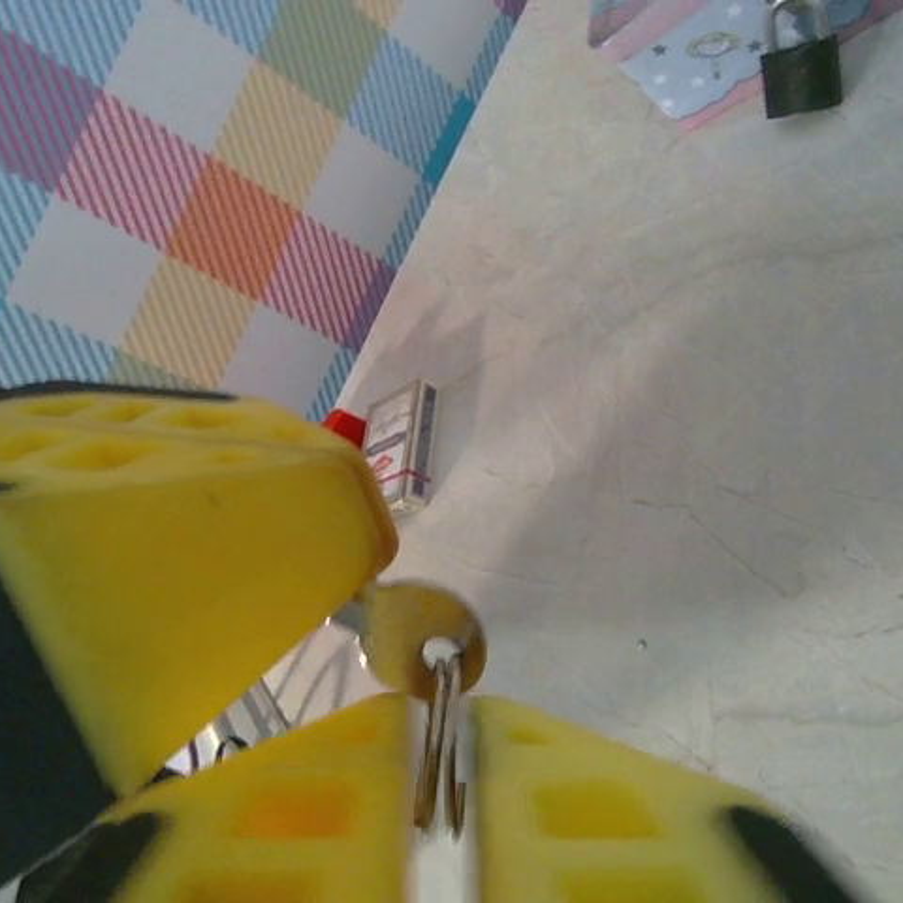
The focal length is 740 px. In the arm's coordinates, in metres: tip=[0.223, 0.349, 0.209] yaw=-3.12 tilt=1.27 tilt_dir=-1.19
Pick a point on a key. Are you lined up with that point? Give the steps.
Key: at (422, 644)
Spot straight below the gripper: (439, 732)
Gap right in the picture: about 0.002 m
Gap up in the picture: about 0.010 m
Picture right, in the arm's axes = (cos(yaw), sin(yaw)) = (cos(-3.12), sin(-3.12)) = (-1.000, -0.022)
Picture up, in the arm's axes = (-sin(yaw), cos(yaw)) = (0.022, -1.000)
Move = gap right * picture right + gap up * picture up = 0.002 * (-1.000, -0.022) + 0.010 * (0.022, -1.000) = (-0.002, -0.010) m
Goal = tip + move = (0.223, 0.349) + (-0.002, -0.010) = (0.221, 0.339) m
Distance to move = sqrt((-0.002)^2 + (-0.010)^2) = 0.010 m
Lined up (within 0.02 m)? 0.010 < 0.02, so yes
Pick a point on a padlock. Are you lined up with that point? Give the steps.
Padlock: at (802, 66)
Spot straight below the gripper: (439, 732)
Gap right in the picture: about 0.062 m
Gap up in the picture: about 0.298 m
Picture right, in the arm's axes = (cos(yaw), sin(yaw)) = (cos(-3.12), sin(-3.12)) = (-1.000, -0.022)
Picture up, in the arm's axes = (-sin(yaw), cos(yaw)) = (0.022, -1.000)
Move = gap right * picture right + gap up * picture up = 0.062 * (-1.000, -0.022) + 0.298 * (0.022, -1.000) = (-0.055, -0.299) m
Goal = tip + move = (0.223, 0.349) + (-0.055, -0.299) = (0.168, 0.050) m
Distance to move = sqrt((-0.055)^2 + (-0.299)^2) = 0.304 m
Lined up (within 0.02 m)? 0.304 >= 0.02, so no
